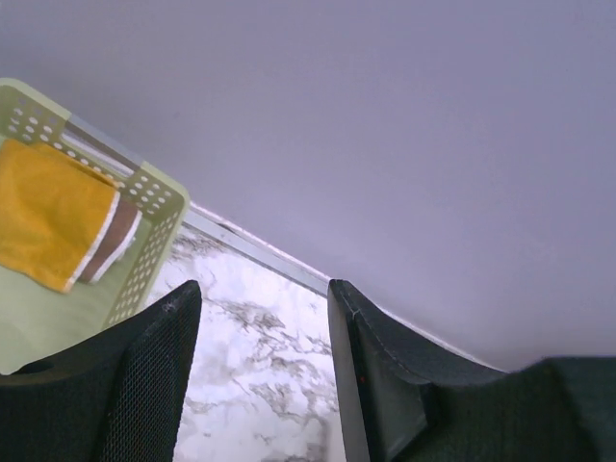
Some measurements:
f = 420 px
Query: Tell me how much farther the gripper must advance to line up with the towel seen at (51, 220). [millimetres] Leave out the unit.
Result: 186
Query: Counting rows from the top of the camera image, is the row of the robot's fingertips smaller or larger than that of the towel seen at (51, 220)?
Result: larger
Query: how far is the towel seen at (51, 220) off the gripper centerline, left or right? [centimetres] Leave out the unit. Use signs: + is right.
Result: -21.4
